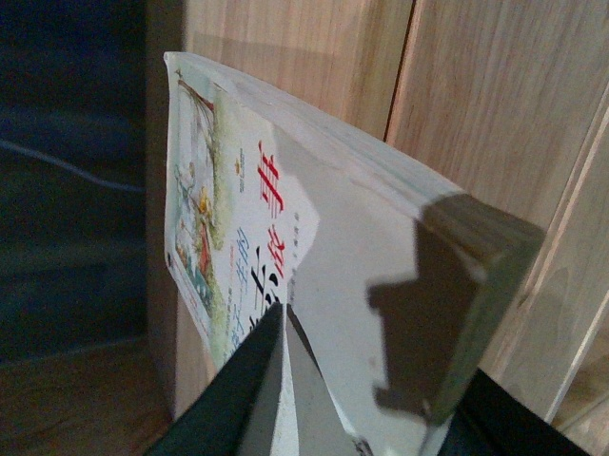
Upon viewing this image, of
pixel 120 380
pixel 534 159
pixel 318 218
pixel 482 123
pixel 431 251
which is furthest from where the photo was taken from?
pixel 120 380

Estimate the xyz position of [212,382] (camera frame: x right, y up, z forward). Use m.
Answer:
(-0.017, -0.028, 0.071)

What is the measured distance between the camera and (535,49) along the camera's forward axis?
13.6 centimetres

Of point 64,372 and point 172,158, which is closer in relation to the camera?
point 172,158

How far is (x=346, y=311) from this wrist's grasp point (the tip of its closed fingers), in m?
0.020

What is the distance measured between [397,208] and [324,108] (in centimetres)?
5.6

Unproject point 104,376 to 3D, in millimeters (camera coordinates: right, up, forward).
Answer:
(-204, -148, 383)

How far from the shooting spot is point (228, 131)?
0.452 feet

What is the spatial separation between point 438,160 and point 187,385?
0.797 ft

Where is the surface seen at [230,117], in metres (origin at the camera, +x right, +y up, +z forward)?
(-0.026, 0.041, 0.135)

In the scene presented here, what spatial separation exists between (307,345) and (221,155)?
0.085 metres

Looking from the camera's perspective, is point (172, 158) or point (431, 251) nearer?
point (431, 251)

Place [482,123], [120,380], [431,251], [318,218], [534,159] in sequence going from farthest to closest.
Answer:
[120,380]
[534,159]
[482,123]
[318,218]
[431,251]

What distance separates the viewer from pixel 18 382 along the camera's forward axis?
36.3 centimetres

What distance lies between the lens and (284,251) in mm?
107

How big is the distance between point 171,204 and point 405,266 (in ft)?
0.629

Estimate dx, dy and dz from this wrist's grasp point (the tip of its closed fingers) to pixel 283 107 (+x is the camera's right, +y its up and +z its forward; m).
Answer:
(-0.014, 0.059, 0.012)

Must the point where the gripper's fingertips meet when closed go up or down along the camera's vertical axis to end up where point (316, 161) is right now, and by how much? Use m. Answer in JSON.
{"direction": "up", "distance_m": 0.039}

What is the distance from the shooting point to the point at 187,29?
0.696 feet

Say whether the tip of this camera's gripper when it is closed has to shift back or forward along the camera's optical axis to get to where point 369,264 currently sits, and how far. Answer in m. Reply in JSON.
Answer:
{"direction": "back", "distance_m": 0.027}

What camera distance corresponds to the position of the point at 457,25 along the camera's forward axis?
11.1 centimetres

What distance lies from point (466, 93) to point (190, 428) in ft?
0.405

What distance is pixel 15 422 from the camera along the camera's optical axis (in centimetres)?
32.3

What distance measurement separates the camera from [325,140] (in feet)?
0.294

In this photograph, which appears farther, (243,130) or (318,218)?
(243,130)

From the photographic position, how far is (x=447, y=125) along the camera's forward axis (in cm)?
12.5
